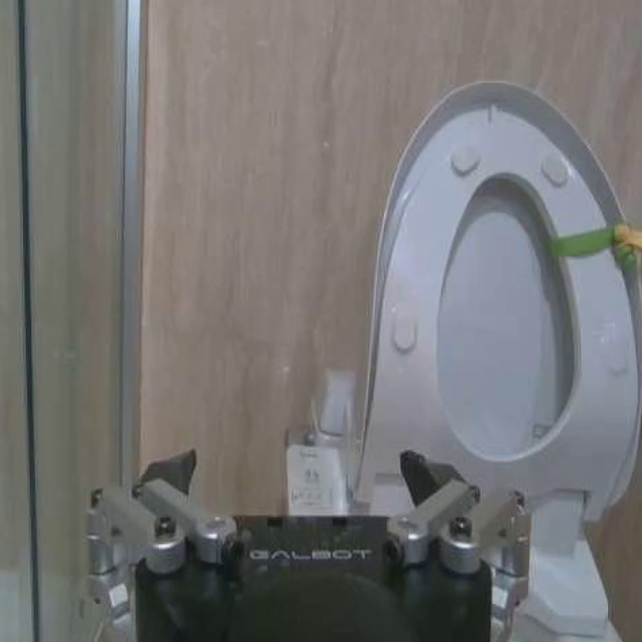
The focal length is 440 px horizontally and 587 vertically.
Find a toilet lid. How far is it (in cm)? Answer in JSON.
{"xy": [509, 335], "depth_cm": 65.5}
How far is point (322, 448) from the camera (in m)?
0.73
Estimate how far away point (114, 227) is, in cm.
83.8
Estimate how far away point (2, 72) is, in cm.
52.0
